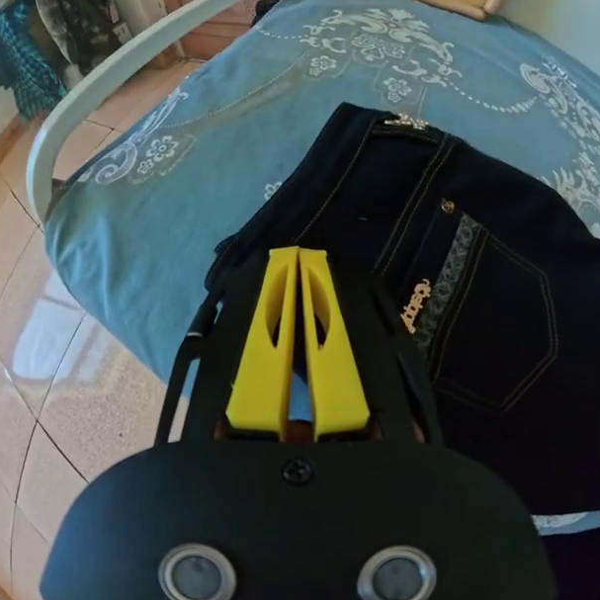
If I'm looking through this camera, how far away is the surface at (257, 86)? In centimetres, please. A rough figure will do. approx. 37 centimetres
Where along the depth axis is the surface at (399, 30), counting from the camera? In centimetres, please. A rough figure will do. approx. 39 centimetres
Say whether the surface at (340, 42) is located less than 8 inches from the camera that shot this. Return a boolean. false
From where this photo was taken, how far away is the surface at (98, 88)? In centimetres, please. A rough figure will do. approx. 27 centimetres
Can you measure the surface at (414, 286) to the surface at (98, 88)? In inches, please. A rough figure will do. approx. 20 inches
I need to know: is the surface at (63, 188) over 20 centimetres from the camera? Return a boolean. true
